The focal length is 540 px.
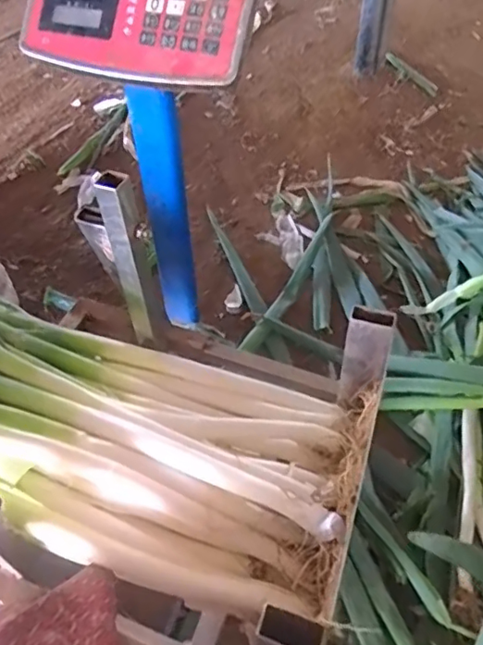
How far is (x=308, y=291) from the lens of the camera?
114.7 centimetres

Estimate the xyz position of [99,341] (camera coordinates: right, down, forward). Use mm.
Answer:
(-172, 22, 658)

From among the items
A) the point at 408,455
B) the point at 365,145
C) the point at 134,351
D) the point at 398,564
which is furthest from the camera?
the point at 365,145

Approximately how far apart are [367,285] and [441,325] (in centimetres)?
18.2

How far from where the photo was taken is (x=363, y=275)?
1.168m

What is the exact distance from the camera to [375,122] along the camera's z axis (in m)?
1.577

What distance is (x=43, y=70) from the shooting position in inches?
75.30

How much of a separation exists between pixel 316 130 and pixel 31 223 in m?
0.845

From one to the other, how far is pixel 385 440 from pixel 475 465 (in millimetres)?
140

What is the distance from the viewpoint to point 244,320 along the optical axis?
109.7 centimetres

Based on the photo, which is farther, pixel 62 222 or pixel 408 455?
pixel 62 222

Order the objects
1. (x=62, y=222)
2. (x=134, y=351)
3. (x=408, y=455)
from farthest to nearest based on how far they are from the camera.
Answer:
(x=62, y=222)
(x=408, y=455)
(x=134, y=351)

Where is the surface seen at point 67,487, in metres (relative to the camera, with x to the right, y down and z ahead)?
(-0.161, 0.151, 0.507)

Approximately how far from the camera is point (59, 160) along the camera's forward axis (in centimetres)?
159.0

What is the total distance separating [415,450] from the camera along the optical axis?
0.905 m

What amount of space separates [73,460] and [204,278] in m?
0.731

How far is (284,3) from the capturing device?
2287mm

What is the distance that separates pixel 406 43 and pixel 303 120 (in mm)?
725

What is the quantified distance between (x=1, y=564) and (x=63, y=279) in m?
0.838

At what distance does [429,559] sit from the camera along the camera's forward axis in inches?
29.70

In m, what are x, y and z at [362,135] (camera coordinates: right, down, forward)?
(0.347, -0.538, 1.548)

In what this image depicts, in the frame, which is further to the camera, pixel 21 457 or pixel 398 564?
pixel 398 564

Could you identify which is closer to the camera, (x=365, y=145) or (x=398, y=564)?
(x=398, y=564)
